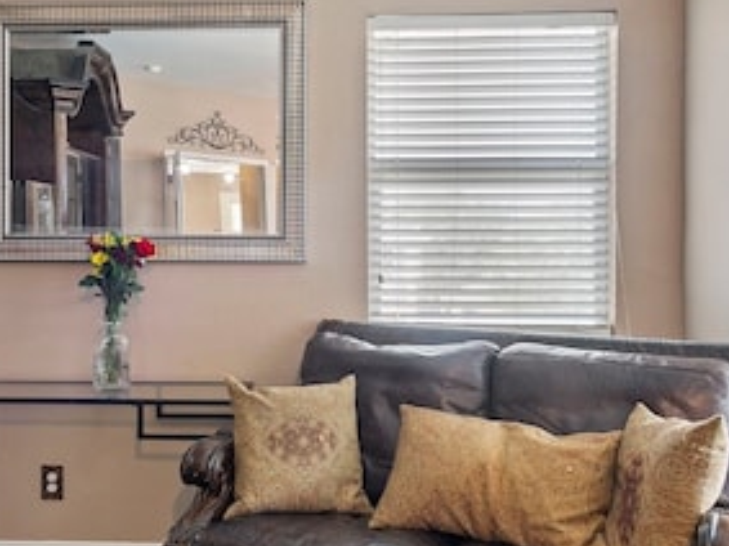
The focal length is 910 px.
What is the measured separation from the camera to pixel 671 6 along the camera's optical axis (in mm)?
3455

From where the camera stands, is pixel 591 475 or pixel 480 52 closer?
pixel 591 475

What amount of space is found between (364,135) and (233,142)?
0.50 m

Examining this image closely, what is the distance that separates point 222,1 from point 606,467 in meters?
2.14

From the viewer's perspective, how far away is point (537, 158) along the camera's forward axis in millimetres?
3491

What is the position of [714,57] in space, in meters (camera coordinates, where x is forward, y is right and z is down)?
(3.17, 1.17, -0.73)

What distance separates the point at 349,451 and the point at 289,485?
0.71 feet

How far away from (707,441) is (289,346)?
64.5 inches

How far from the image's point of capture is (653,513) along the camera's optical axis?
226cm

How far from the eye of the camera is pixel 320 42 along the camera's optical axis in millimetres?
3429

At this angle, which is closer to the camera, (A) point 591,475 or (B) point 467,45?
(A) point 591,475

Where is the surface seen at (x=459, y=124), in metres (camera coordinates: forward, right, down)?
(3.49, 0.35, -0.56)

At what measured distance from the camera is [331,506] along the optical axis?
8.98ft

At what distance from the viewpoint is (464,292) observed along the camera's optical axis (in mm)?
3523

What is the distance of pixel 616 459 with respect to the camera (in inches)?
97.1

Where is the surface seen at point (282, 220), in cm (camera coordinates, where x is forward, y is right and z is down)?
(344, -32, -20)

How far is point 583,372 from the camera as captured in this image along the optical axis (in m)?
2.77

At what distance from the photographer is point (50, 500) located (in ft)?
11.4

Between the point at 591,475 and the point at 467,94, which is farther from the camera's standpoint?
the point at 467,94

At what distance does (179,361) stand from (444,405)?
1.13 m

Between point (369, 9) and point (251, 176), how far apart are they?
0.78 m
